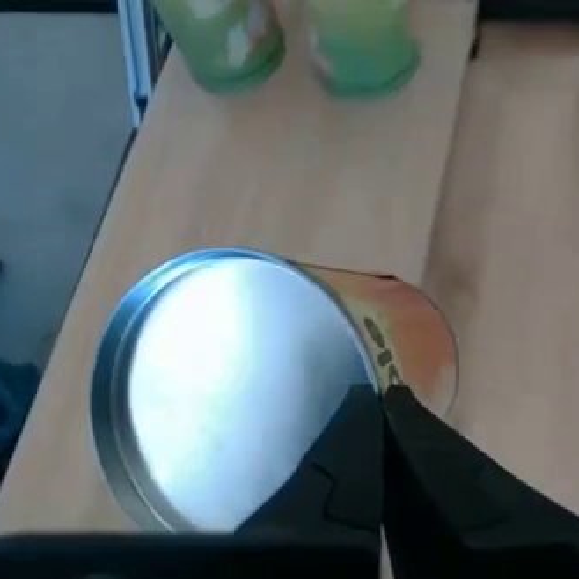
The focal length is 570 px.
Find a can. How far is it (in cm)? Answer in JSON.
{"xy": [226, 32], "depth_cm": 31.8}
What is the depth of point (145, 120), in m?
0.362
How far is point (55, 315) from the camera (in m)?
1.248
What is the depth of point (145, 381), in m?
0.127
